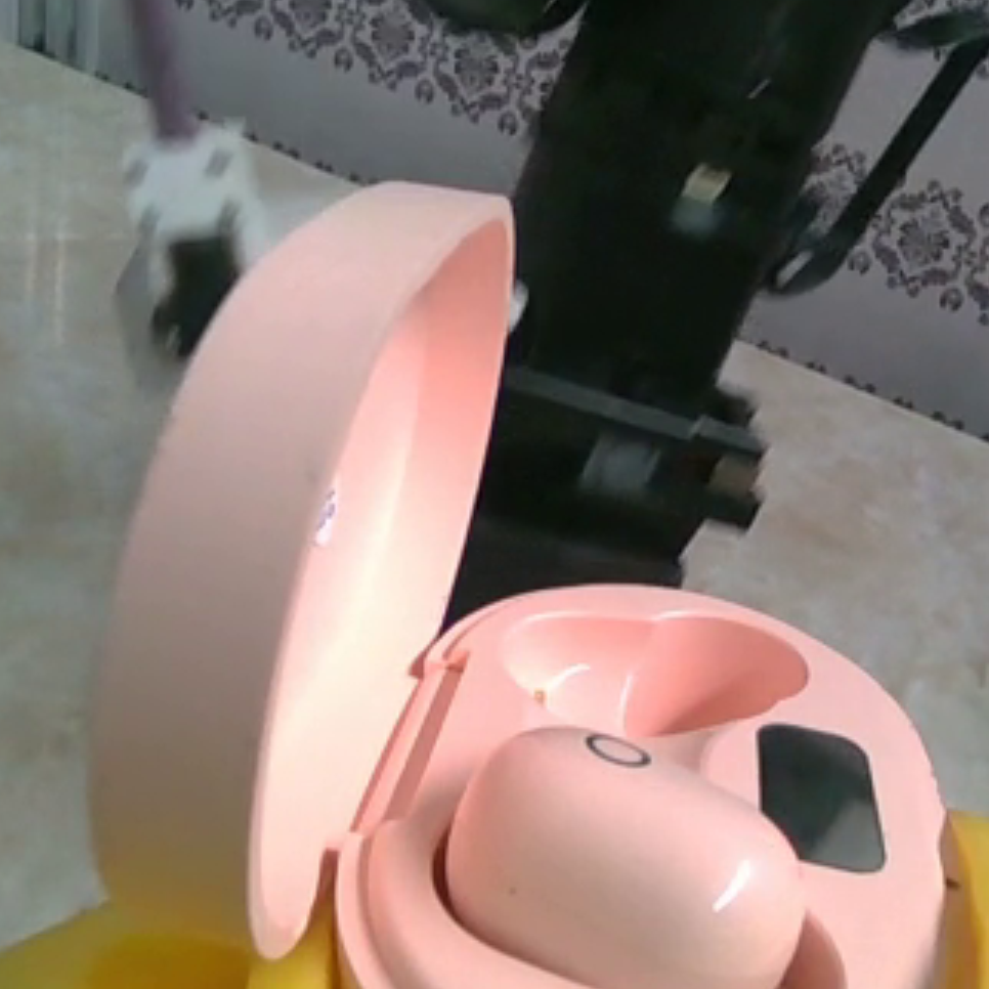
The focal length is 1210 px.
[INFO] the lid @ (x=311, y=480) depth estimate: 6.1 cm.
[INFO] the seated pink earbud depth estimate: 6.6 cm.
[INFO] est. length of the seated pink earbud: 2.1 cm.
[INFO] estimated 3D distance, the seated pink earbud @ (x=597, y=858) to the lid @ (x=311, y=480): 2.6 cm.
